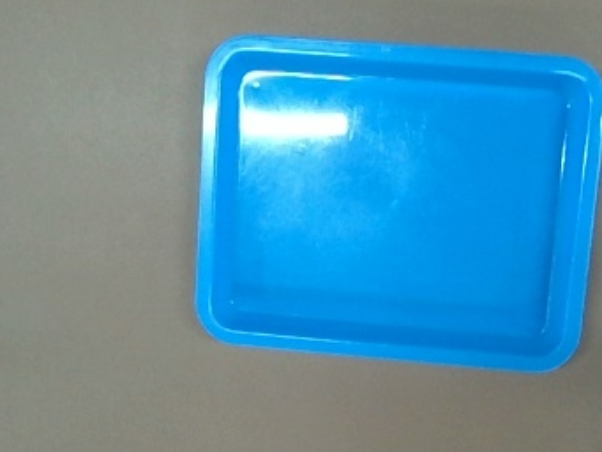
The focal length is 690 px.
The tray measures 33.1 centimeters across.
